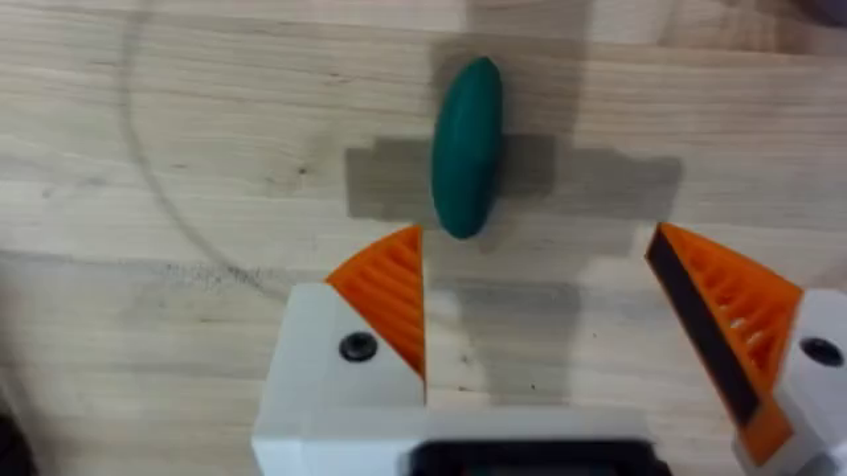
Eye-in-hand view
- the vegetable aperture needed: 1.4 inches.
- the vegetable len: 3.5 inches.
